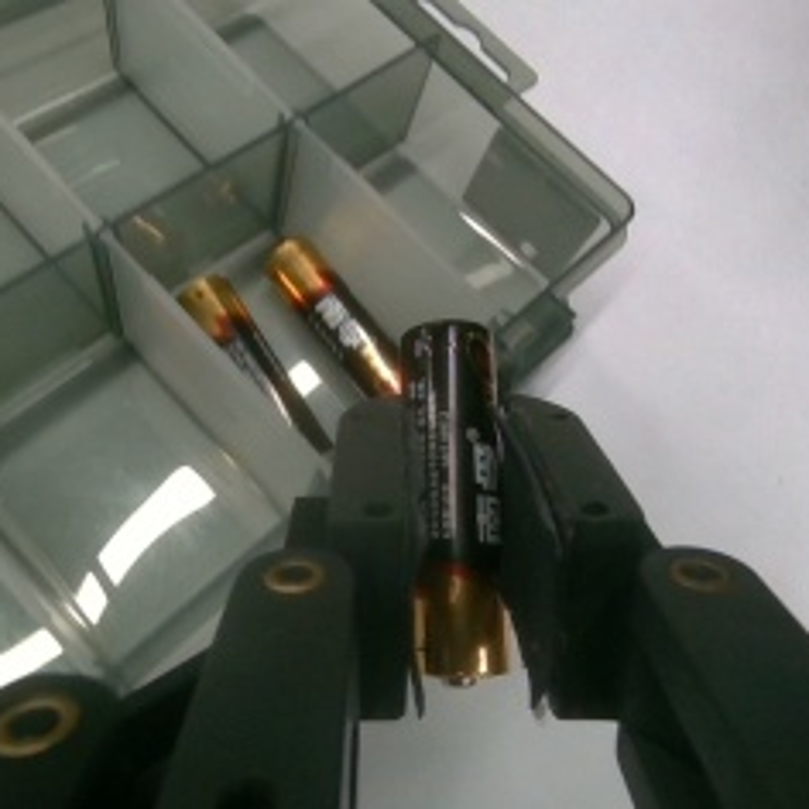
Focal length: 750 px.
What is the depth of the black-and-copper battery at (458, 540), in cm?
9.0
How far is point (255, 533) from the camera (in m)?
0.164
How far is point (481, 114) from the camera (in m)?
0.184
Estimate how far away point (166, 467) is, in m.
0.164
